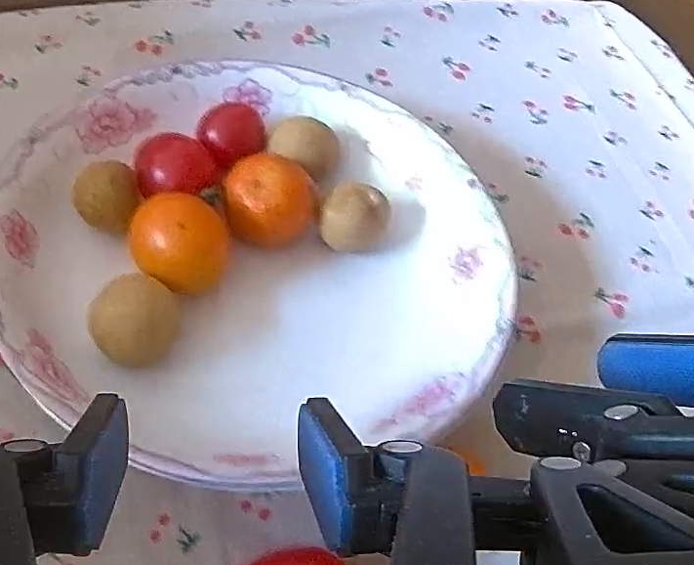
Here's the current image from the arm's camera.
**Question:** Could you check which is nearer to the camera, the spot at pixel (5, 492) or the spot at pixel (440, 355)?
**Answer:** The spot at pixel (5, 492) is nearer.

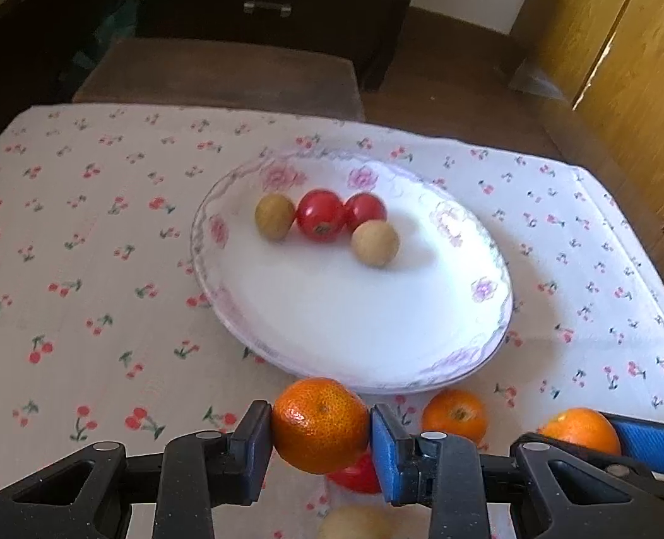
**Question:** Could you check which is nearer to the camera, the spot at pixel (48, 117) or the spot at pixel (572, 151)?
**Answer:** The spot at pixel (48, 117) is nearer.

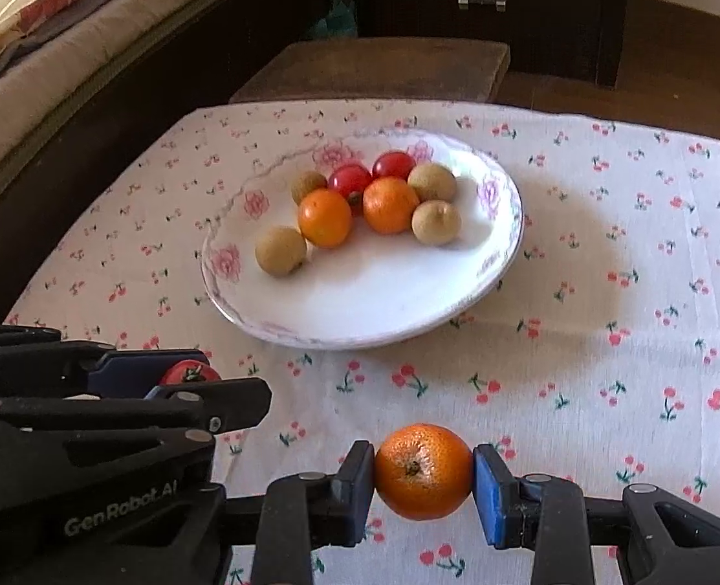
**Question:** Could you check which is nearer to the camera, the spot at pixel (685, 342) or the spot at pixel (127, 343)?
**Answer:** The spot at pixel (685, 342) is nearer.

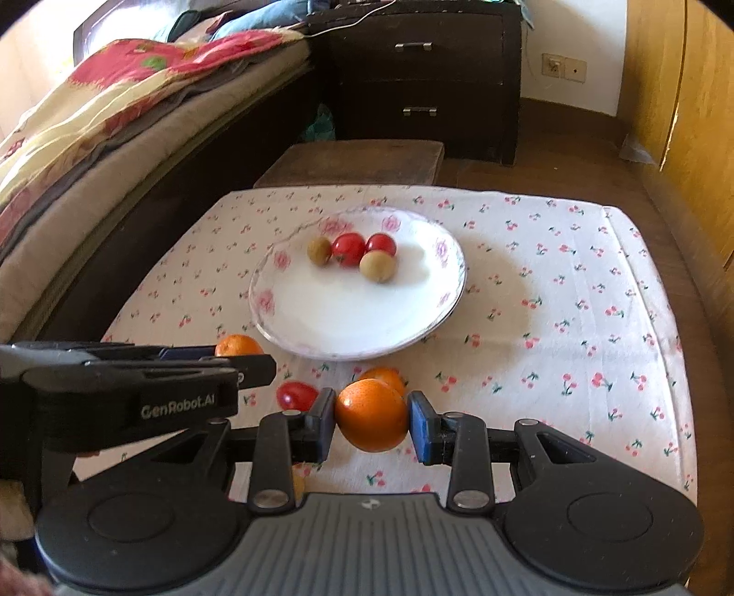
**Question:** Could you check which is nearer to the camera, the spot at pixel (442, 97) or the spot at pixel (127, 383)?
**Answer:** The spot at pixel (127, 383) is nearer.

